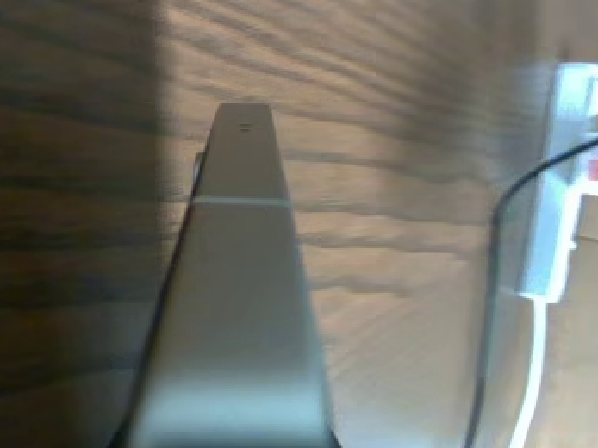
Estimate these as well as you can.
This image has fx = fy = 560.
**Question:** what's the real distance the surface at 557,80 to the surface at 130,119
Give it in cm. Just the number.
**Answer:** 47.9

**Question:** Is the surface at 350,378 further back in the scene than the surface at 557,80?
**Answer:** no

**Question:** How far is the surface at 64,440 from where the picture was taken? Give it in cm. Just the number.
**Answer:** 10.1

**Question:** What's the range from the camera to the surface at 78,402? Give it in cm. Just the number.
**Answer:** 10.2

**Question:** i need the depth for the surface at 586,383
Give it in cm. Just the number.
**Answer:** 93.4

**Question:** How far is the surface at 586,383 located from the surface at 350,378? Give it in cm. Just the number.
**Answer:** 84.3

